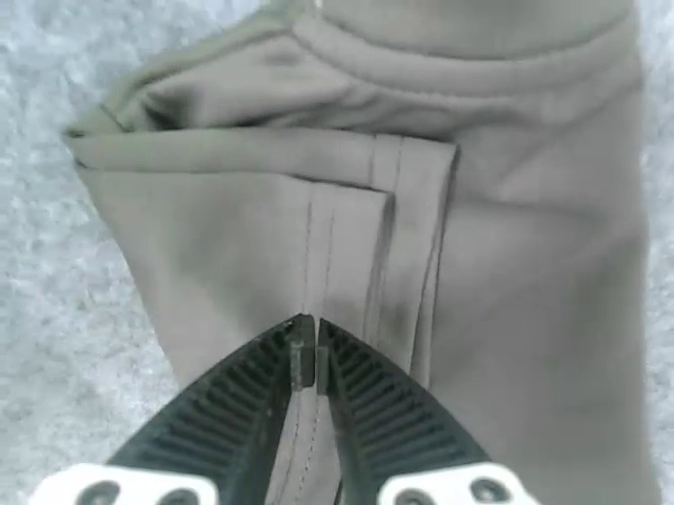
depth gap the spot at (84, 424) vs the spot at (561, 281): 0.03 m
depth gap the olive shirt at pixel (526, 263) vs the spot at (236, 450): 0.05 m
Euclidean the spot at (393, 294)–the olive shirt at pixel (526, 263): 0.04 m
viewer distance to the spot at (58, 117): 0.12 m
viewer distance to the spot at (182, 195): 0.13 m
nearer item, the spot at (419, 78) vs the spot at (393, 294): The spot at (419, 78)
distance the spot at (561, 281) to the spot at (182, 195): 0.11 m
